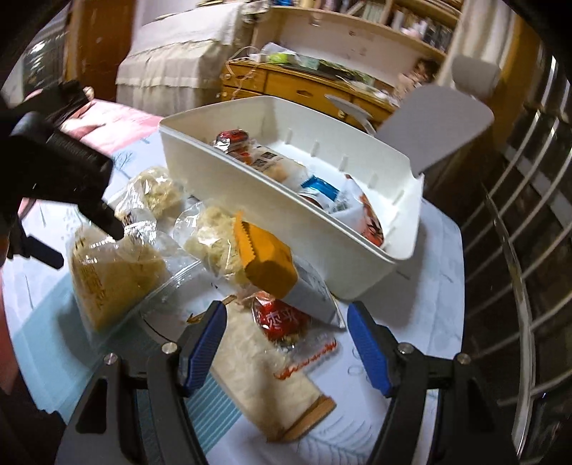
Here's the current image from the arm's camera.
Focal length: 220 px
The straight-line distance between the long cracker pack at (268, 376) and the wooden desk at (304, 86) is 121.4 cm.
The straight-line distance between the grey chair at (440, 118) and the bin at (322, 233) is 71.6 cm.
Along the camera's viewing axis, the bread pack at (107, 272) is 14.6 cm out.
The image puts the bin at (322, 233) at a depth of 17.1 cm.
Between the wooden desk at (304, 86) and pixel (373, 326), the one that lies farther from the camera is the wooden desk at (304, 86).
The range from the camera to the small red packet at (282, 322) is 16.1 cm.
